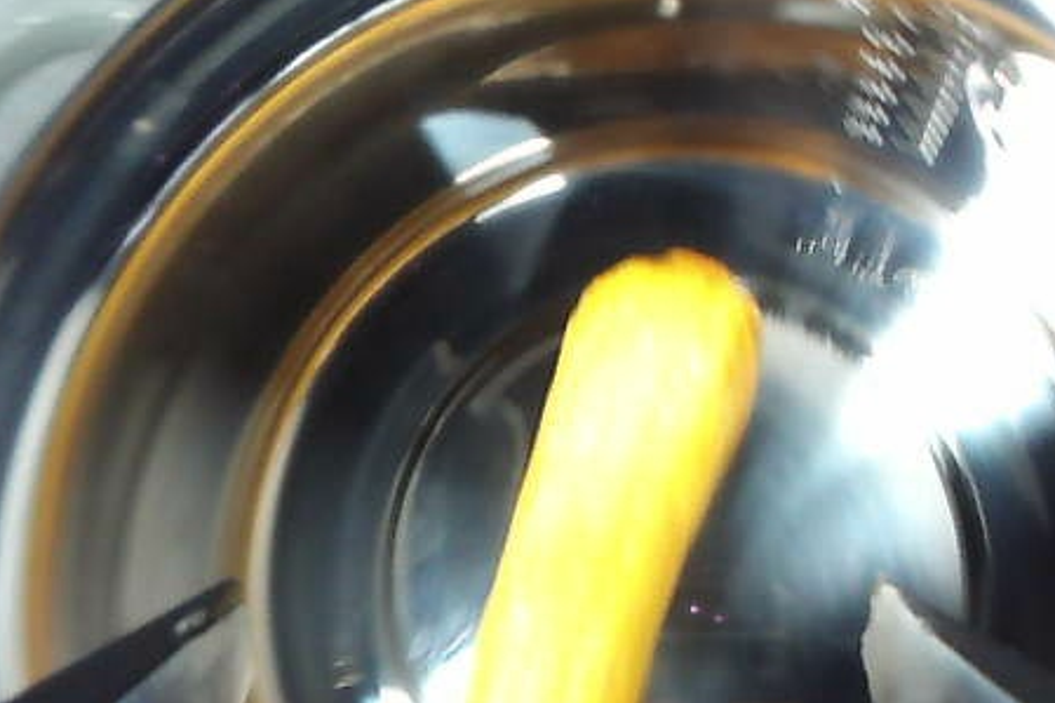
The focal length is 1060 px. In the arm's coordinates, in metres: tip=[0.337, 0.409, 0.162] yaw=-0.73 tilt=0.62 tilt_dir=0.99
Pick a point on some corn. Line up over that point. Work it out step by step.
Corn: pixel (600, 596)
Going straight down, the gripper lands at: (589, 625)
Error right in the image ≈ 0.002 m
Error up in the image ≈ 0.006 m
Image right, in the arm's axes = (cos(yaw), sin(yaw)) = (cos(-0.73), sin(-0.73)) = (0.745, -0.667)
Image up, in the arm's axes = (-sin(yaw), cos(yaw)) = (0.667, 0.745)
Move = error right × image right + error up × image up = 0.002 × (0.745, -0.667) + 0.006 × (0.667, 0.745) = (0.005, 0.003) m
Goal = tip + move = (0.337, 0.409) + (0.005, 0.003) = (0.342, 0.412) m
Distance to move = √(0.005² + 0.003²) = 0.006 m
Lined up before moving (within 0.02 m)? 0.006 < 0.02, so yes
